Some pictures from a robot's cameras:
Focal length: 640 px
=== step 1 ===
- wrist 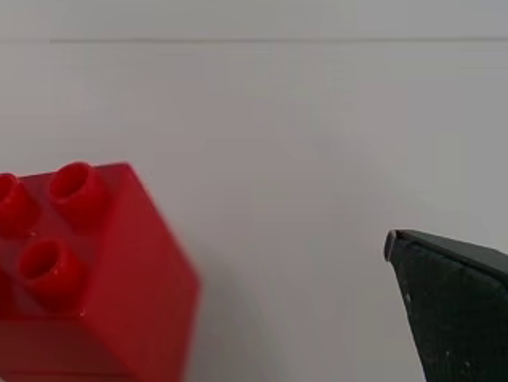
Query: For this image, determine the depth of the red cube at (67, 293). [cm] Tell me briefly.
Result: Its depth is about 10.3 centimetres.
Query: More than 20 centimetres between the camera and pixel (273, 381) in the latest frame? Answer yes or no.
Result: no
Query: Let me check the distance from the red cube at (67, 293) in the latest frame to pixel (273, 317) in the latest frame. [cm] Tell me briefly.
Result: ~5.7 centimetres
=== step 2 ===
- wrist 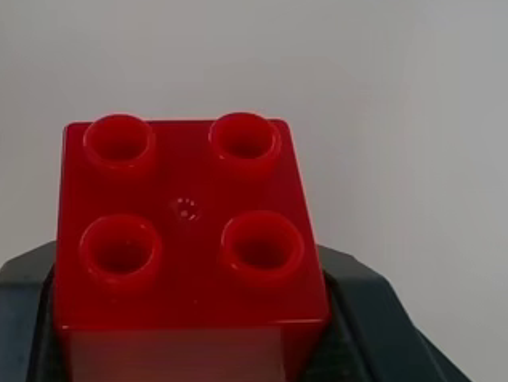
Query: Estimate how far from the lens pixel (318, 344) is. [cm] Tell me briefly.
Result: I'd say 7.8 centimetres.
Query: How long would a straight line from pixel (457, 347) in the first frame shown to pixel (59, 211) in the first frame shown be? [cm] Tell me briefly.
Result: roughly 6.7 centimetres
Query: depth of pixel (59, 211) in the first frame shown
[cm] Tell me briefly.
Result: Looks like 11.0 centimetres.
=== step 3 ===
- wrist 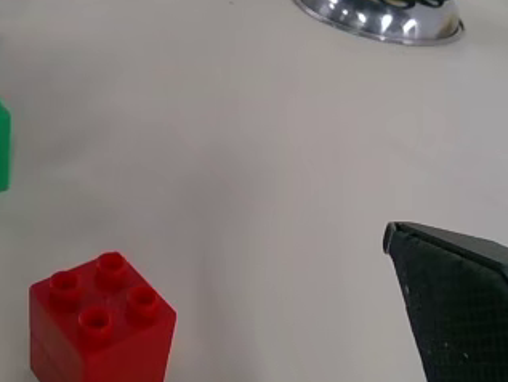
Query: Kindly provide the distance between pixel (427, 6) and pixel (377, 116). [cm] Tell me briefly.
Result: About 17.1 centimetres.
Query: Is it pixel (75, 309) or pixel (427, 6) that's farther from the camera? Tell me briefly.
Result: I think pixel (427, 6).
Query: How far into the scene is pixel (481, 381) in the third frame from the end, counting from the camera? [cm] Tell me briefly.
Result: The depth is 8.1 centimetres.
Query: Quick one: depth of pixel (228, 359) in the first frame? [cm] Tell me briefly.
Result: It's roughly 14.0 centimetres from the lens.
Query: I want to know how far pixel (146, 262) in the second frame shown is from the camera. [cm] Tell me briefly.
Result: That's 7.1 centimetres.
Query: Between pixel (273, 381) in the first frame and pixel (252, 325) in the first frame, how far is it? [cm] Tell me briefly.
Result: About 1.4 centimetres, straight-line.
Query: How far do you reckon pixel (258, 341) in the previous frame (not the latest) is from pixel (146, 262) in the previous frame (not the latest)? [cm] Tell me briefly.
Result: It comes to 1.6 centimetres.
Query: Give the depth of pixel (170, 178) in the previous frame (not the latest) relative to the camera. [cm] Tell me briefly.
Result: Its depth is about 8.2 centimetres.
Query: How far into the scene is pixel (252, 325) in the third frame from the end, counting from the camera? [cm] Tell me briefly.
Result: About 14.5 centimetres from the camera.
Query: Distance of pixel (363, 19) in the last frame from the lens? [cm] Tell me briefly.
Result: It's about 52.0 centimetres away.
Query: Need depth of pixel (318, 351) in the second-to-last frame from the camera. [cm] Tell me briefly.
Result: About 7.8 centimetres.
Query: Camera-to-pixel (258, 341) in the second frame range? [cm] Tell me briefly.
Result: Estimated at 7.4 centimetres.
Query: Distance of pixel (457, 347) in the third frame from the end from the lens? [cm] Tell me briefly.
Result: 8.7 centimetres or so.
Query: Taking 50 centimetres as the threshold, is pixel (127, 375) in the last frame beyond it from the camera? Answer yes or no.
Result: no
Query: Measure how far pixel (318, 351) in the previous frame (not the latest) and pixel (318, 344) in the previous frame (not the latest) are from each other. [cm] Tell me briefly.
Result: 0.1 centimetres or so.
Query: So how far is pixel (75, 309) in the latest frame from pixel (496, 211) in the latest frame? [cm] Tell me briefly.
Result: They're about 23.7 centimetres apart.
